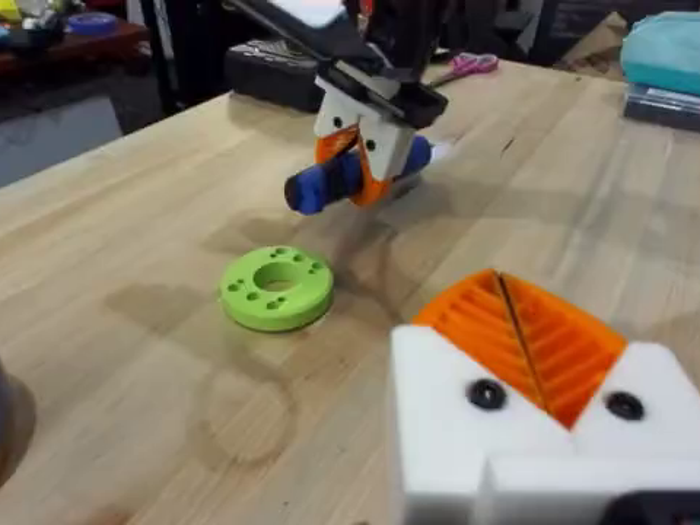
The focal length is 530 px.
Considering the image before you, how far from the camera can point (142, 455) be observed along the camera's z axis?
0.322m

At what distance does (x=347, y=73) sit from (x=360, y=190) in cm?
10.5

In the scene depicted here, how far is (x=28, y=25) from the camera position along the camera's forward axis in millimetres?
1278

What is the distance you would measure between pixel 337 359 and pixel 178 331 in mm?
124

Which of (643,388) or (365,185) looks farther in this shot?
(365,185)

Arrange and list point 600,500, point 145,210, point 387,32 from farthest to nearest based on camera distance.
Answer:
1. point 145,210
2. point 387,32
3. point 600,500

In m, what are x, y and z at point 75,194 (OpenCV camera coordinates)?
(-0.287, -0.071, 0.565)

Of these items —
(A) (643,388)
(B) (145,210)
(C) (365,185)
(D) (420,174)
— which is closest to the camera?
(A) (643,388)

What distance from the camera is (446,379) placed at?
0.386 feet

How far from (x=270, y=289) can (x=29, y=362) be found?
17.7cm

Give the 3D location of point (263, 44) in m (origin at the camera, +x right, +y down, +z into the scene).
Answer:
(-0.127, -0.321, 0.789)

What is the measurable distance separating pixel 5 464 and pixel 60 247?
23.0 centimetres

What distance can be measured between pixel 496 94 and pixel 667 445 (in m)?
0.783

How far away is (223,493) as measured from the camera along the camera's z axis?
0.989 ft

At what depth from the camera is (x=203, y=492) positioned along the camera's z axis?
0.302 m

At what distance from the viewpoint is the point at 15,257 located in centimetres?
47.9

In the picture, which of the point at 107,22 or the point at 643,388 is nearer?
the point at 643,388

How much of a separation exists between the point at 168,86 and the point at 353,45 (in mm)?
1958

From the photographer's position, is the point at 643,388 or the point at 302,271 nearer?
the point at 643,388

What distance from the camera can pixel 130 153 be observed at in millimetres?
640

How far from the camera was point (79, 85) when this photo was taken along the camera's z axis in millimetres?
1468

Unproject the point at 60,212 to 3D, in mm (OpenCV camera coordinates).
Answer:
(-288, -50, 539)

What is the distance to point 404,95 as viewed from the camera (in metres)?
0.439
